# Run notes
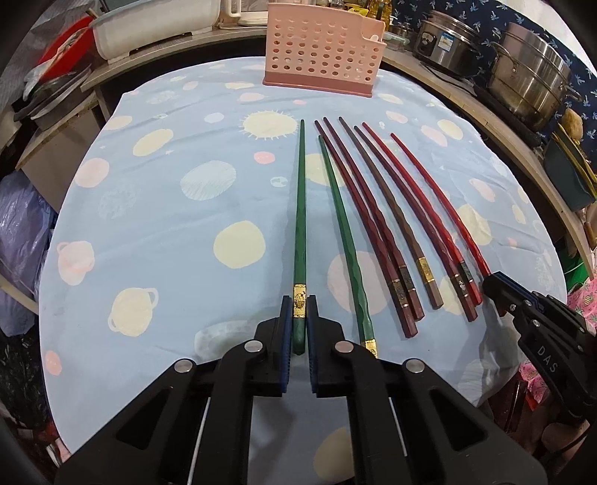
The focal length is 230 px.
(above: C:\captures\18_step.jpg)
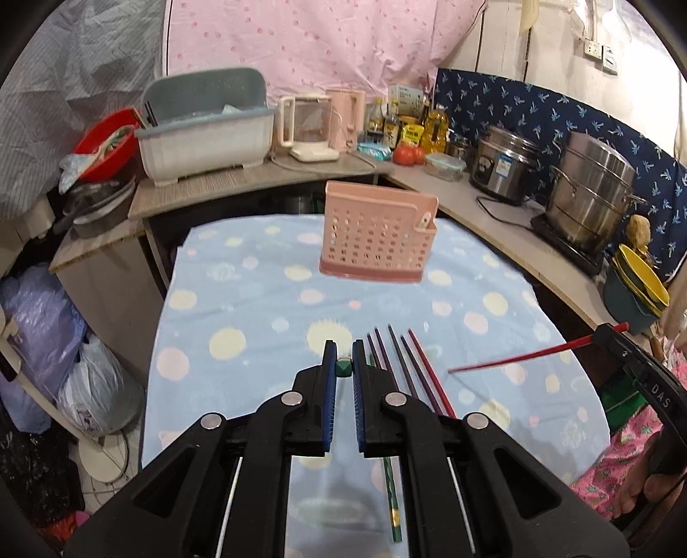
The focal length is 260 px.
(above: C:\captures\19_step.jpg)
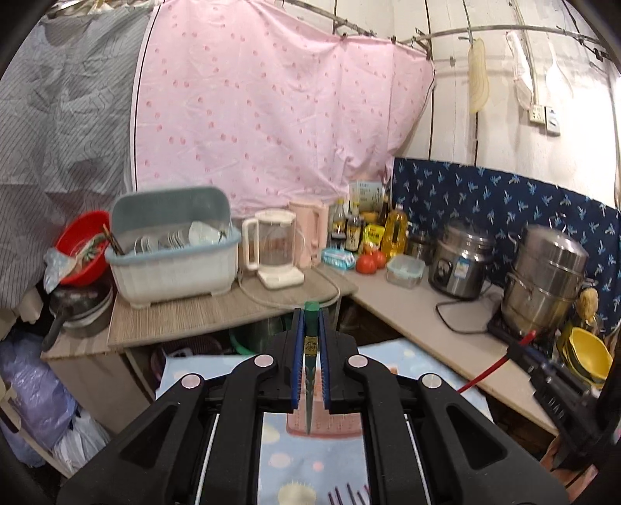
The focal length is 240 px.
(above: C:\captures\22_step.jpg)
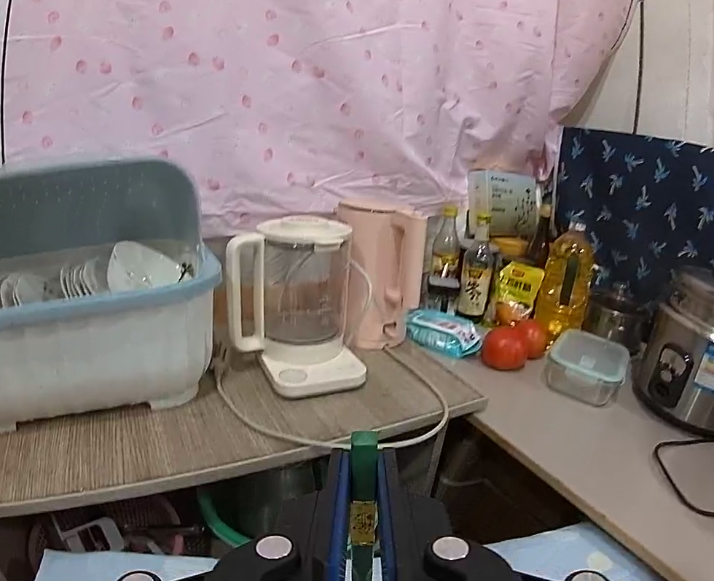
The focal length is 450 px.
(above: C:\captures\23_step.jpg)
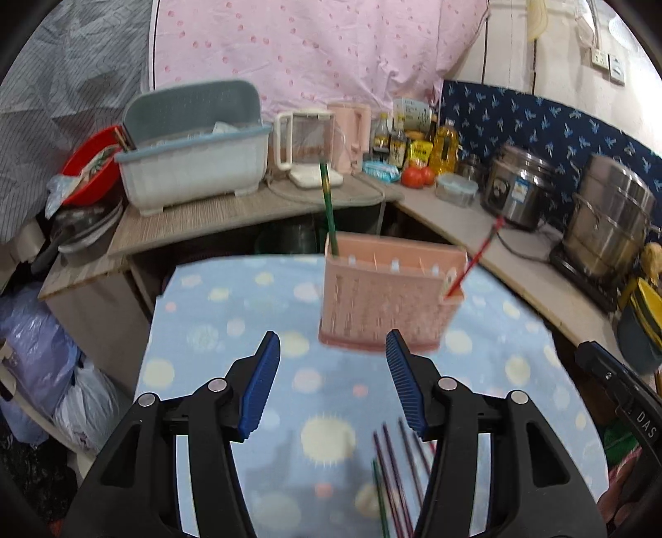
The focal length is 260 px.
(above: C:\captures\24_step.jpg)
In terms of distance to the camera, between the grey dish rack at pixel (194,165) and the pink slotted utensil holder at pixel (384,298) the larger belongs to the grey dish rack.
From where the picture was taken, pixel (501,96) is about 0.734 meters away.
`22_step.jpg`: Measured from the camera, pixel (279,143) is 0.882 meters away.
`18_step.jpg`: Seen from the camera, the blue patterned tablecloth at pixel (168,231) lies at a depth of 0.151 meters.
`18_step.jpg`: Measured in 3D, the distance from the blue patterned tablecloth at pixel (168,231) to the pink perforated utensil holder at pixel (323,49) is 0.327 meters.
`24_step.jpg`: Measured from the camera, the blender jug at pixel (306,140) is 0.686 meters away.
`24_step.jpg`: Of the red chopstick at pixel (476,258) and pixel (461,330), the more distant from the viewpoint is pixel (461,330).
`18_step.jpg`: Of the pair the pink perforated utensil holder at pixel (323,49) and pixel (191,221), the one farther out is the pink perforated utensil holder at pixel (323,49).
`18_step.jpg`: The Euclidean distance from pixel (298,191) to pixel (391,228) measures 0.080 meters.
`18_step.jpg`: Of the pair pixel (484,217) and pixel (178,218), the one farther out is pixel (484,217).
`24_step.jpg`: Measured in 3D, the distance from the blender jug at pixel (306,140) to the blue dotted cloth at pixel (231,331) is 0.583 meters.
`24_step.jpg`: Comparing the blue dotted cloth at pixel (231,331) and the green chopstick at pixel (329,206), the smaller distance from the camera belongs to the green chopstick.
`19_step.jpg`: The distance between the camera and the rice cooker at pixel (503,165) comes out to 0.749 meters.
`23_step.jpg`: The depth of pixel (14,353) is 0.399 meters.
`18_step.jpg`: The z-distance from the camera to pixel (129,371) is 0.097 meters.
